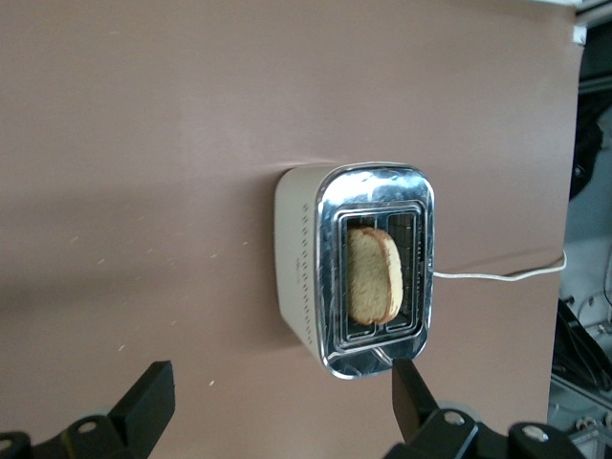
<question>Depth to pixel (181,366), please.</question>
<answer>About 53.6 cm.</answer>
<question>Is the camera more than 28 cm away from the bread at (371,275)? Yes or no?</question>
<answer>Yes.</answer>
<question>Give me the depth of pixel (416,306).</question>
<answer>About 45.2 cm.</answer>
<question>Please compute the straight-line distance between the bread at (371,275) and pixel (416,306).</question>
<answer>About 9.5 cm.</answer>
<question>What is the true 3D distance from pixel (168,301) to pixel (41,284)?</question>
<answer>About 15.3 cm.</answer>
<question>Which one's nearer, pixel (461,346) or pixel (122,377)?</question>
<answer>Pixel (122,377).</answer>
